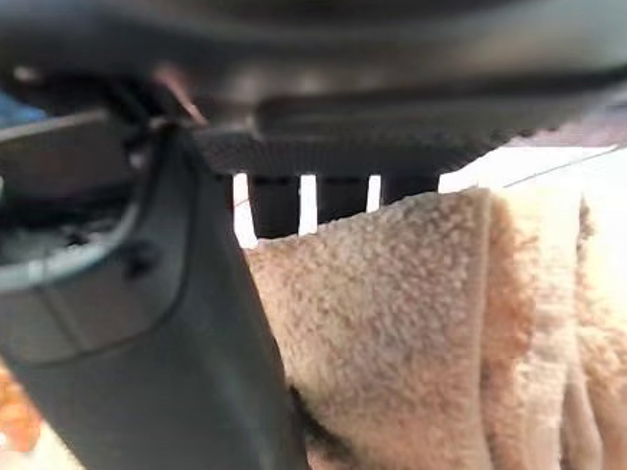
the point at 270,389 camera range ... 7.4 cm.
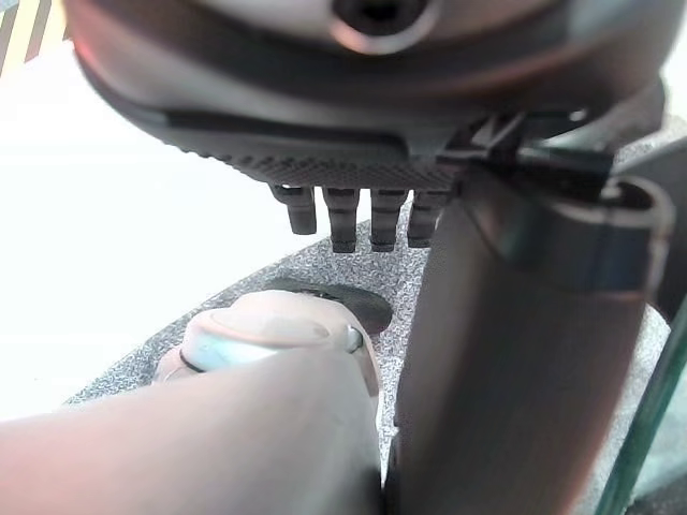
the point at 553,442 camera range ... 6.8 cm.
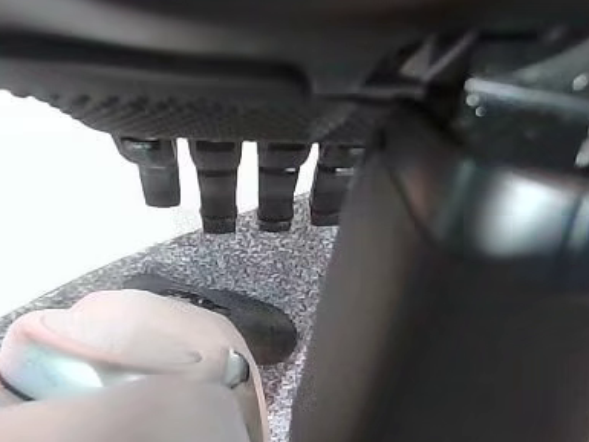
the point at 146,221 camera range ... 51.3 cm.
